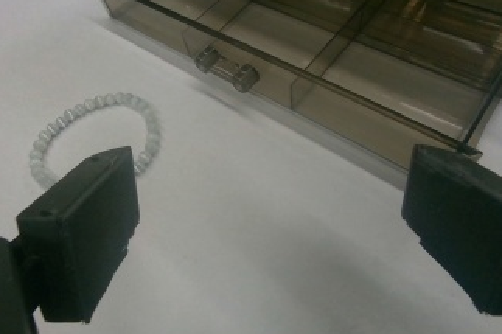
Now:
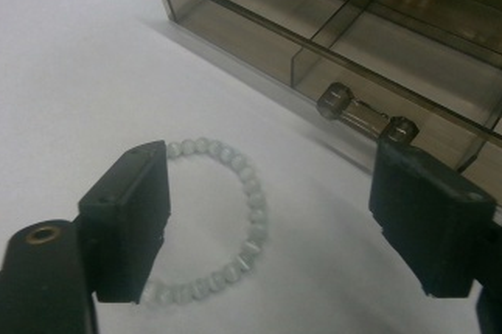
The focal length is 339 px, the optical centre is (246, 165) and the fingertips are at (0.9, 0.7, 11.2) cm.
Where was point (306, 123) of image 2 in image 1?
[197, 80]
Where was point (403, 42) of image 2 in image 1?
[276, 22]
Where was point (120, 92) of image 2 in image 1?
[67, 67]
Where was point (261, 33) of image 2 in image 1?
[161, 17]
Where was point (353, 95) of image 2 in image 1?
[219, 54]
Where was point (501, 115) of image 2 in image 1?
[331, 66]
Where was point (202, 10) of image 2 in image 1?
[135, 8]
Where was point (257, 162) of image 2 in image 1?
[156, 106]
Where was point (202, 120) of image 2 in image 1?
[123, 82]
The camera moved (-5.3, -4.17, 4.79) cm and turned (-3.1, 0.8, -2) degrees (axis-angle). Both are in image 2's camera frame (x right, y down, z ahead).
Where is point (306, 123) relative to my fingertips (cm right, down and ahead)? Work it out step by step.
In image 1: (197, 80)
Lens distortion: small
With the camera's turn undone = (197, 80) rotated by (3.1, -0.8, 2) degrees = (195, 58)
Disparity in x = 195 - 306 = -111 px
Pixels from centre = 195 - 246 = -51 px
Depth = (focal length * move right - pixels from centre * move ahead) / disparity = (339 * (-5.3) - (-51) * 4.79) / (-111) = (-1796.7 - (-244.29)) / (-111) = -1552.41 / (-111) = 14.0 cm
Right of the camera = (x - centre x) * depth / focal length = (306 - 246) * 14.0 / 339 = 2.5 cm
Down from the camera = (y - centre y) * depth / focal length = (123 - 165) * 14.0 / 339 = -1.7 cm
From the fingertips = (right, down, depth) - fingertips = (2.5, -1.7, 14.0) - (0.9, 0.7, 11.2) = (1.6, -2.4, 2.8) cm
Between the fingers? no
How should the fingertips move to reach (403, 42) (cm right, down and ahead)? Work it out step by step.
In image 1: (276, 22)
Lens distortion: small
With the camera's turn undone = (276, 22) rotated by (3.1, -0.8, 2) degrees = (277, 1)
Disparity in x = 277 - 403 = -126 px
Pixels from centre = 277 - 246 = 31 px
Depth = (focal length * move right - pixels from centre * move ahead) / disparity = (339 * (-5.3) - 31 * 4.79) / (-126) = (-1796.7 - 148.49) / (-126) = -1945.19 / (-126) = 15.4 cm
Right of the camera = (x - centre x) * depth / focal length = (403 - 246) * 15.4 / 339 = 7.1 cm
Down from the camera = (y - centre y) * depth / focal length = (42 - 165) * 15.4 / 339 = -5.6 cm
From the fingertips = (right, down, depth) - fingertips = (7.1, -5.6, 15.4) - (0.9, 0.7, 11.2) = (6.2, -6.3, 4.2) cm
Between the fingers? no
